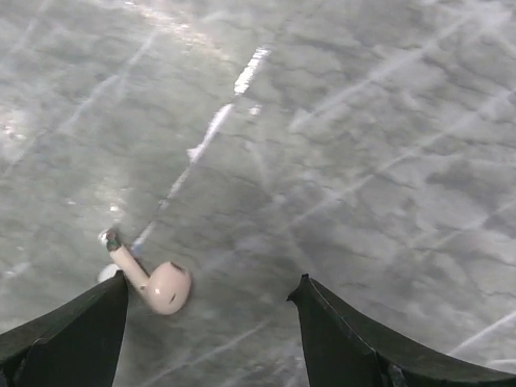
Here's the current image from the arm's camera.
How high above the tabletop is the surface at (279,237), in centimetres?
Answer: Roughly 0 cm
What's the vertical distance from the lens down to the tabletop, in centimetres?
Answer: Roughly 14 cm
